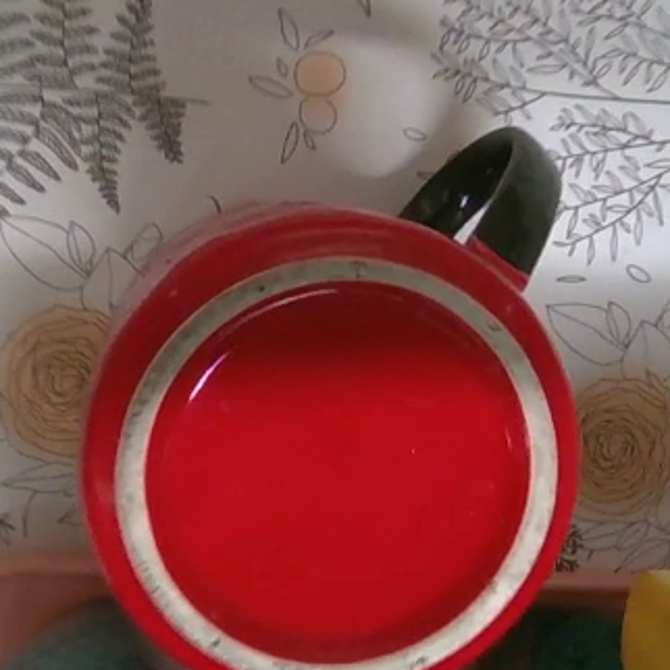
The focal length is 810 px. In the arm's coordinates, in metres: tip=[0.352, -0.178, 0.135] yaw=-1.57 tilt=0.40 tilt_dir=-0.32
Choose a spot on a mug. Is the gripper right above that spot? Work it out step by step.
Mug: at (329, 450)
Going straight down, the gripper lands at: (249, 522)
Offset right in the image ≈ 0.013 m
Offset up in the image ≈ 0.011 m
Image right, in the arm's axes = (cos(yaw), sin(yaw)) = (cos(-1.57), sin(-1.57)) = (0.001, -1.000)
Image up, in the arm's axes = (-sin(yaw), cos(yaw)) = (1.000, 0.001)
Move = offset right × image right + offset up × image up = 0.013 × (0.001, -1.000) + 0.011 × (1.000, 0.001) = (0.011, -0.013) m
New position = tip + move = (0.352, -0.178) + (0.011, -0.013) = (0.363, -0.191) m
Distance to move = √(0.011² + (-0.013)²) = 0.017 m
Lined up (within 0.02 m)? 0.017 < 0.02, so yes
